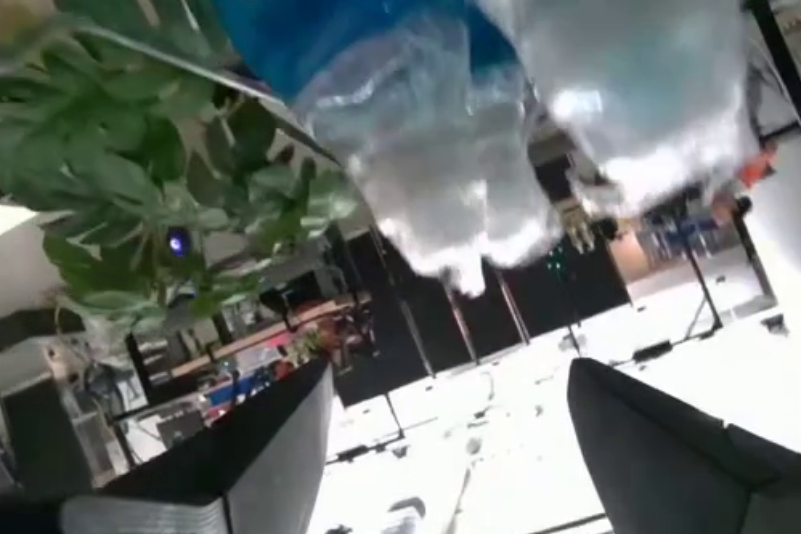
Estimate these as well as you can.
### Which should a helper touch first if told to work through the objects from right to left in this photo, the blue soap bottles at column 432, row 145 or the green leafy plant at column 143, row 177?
The blue soap bottles.

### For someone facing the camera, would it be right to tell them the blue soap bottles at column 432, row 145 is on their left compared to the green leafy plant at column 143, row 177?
Yes.

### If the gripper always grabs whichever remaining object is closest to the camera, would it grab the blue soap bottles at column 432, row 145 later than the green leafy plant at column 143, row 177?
No.

